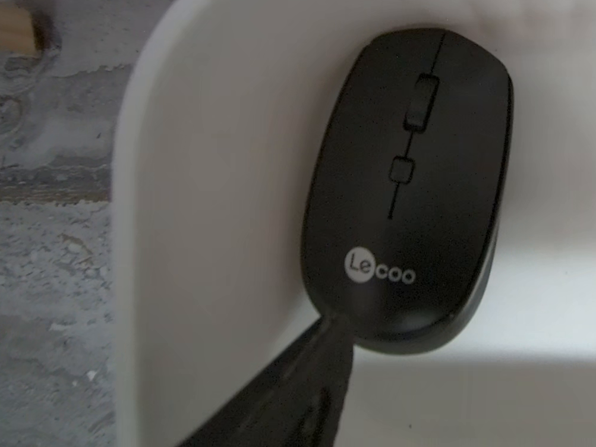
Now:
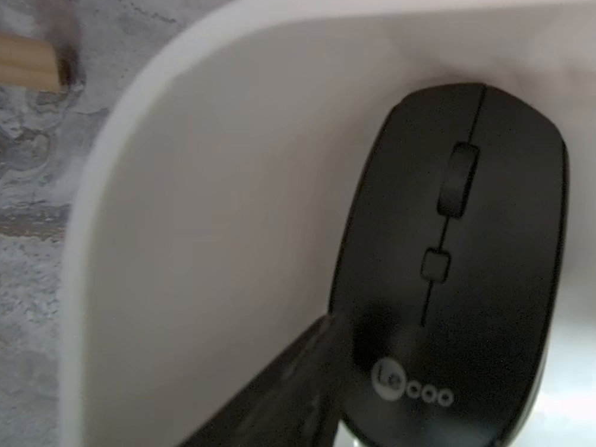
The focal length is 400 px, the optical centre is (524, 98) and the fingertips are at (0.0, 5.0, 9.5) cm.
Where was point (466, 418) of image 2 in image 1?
[425, 293]
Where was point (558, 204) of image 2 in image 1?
[504, 122]
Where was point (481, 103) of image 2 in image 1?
[441, 43]
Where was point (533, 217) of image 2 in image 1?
[484, 133]
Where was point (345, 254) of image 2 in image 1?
[321, 165]
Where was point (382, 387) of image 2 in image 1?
[354, 272]
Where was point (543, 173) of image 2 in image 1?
[493, 97]
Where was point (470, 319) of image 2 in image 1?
[431, 213]
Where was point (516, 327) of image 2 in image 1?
[468, 218]
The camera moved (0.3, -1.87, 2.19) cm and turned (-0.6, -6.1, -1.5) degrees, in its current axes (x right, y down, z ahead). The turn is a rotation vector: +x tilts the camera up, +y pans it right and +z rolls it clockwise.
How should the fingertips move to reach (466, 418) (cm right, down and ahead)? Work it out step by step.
In image 1: (425, 293)
Lens distortion: small
Corrected for the turn = (425, 293) rotated by (0.6, 6.1, 1.5) degrees = (465, 282)
Parallax in y = 282 - 418 = -136 px
Pixels from centre = 282 - 98 = 184 px
Depth = (focal length · move down - pixels from centre · move ahead) / parallax = (400 · (-1.87) - 184 · 2.19) / (-136) = (-748 - 402.96) / (-136) = -1150.96 / (-136) = 8.5 cm
Right of the camera ≈ -1.2 cm
Down from the camera ≈ 6.3 cm
From the fingertips = (right, down, depth) - fingertips = (-1.2, 6.3, 8.5) - (0.0, 5.0, 9.5) = (-1.2, 1.3, -1.0) cm
Between the fingers? yes
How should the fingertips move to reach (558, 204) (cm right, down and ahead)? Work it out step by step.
In image 1: (504, 122)
Lens distortion: small
Corrected for the turn = (504, 122) rotated by (0.6, 6.1, 1.5) degrees = (546, 118)
Parallax in y = 118 - 204 = -86 px
Pixels from centre = 118 - 98 = 20 px
Depth = (focal length · move down - pixels from centre · move ahead) / parallax = (400 · (-1.87) - 20 · 2.19) / (-86) = (-748 - 43.8) / (-86) = -791.8 / (-86) = 9.2 cm
Right of the camera = (x - centre x) · depth / focal length = (558 - 524) · 9.2 / 400 = 0.8 cm
Down from the camera = (y - centre y) · depth / focal length = (204 - 98) · 9.2 / 400 = 2.4 cm
From the fingertips = (right, down, depth) - fingertips = (0.8, 2.4, 9.2) - (0.0, 5.0, 9.5) = (0.8, -2.6, -0.3) cm
Between the fingers? no
